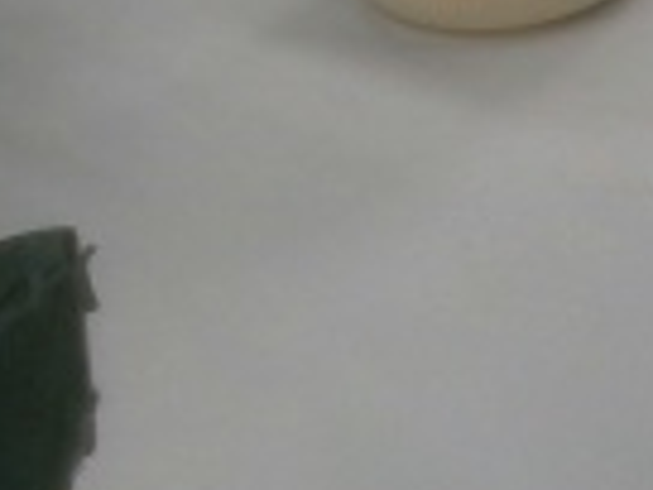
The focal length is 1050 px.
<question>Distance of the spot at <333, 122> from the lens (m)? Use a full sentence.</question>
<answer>The camera sees the spot at <333, 122> at a depth of 0.30 m.</answer>
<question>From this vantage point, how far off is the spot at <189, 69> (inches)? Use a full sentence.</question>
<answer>The spot at <189, 69> has a depth from the camera of 13 in.</answer>
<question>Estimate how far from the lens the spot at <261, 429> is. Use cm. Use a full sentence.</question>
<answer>The spot at <261, 429> is at a depth of 21 cm.</answer>
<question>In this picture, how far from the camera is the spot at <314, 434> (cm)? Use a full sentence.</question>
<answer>Seen from the camera, the spot at <314, 434> lies at a depth of 21 cm.</answer>
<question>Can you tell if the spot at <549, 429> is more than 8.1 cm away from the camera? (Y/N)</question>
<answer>Y</answer>
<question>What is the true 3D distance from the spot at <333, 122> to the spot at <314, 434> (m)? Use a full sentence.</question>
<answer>Taking depth into account, the spot at <333, 122> and the spot at <314, 434> are 0.12 m apart.</answer>
